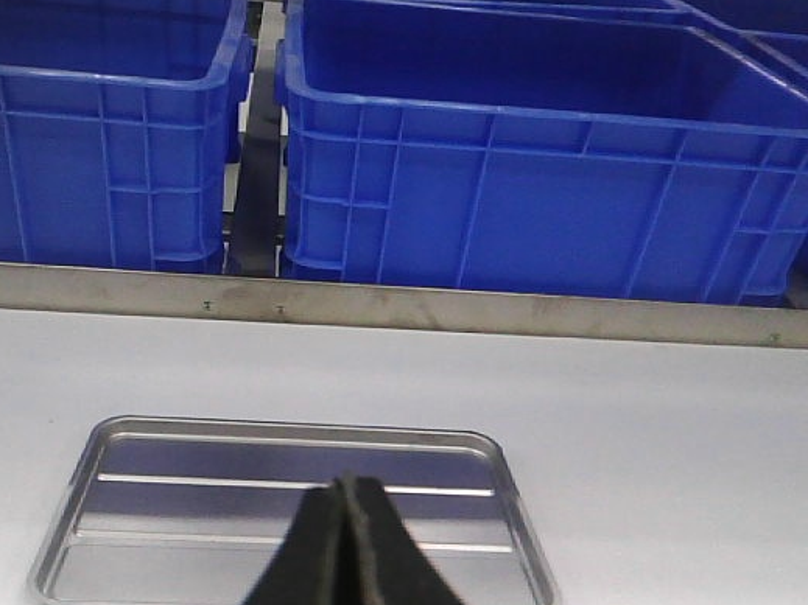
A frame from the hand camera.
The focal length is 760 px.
What is the current distance between the fingertips and the bare tray at (147, 450)? Reply in plain English.
Looks like 0.325 metres.
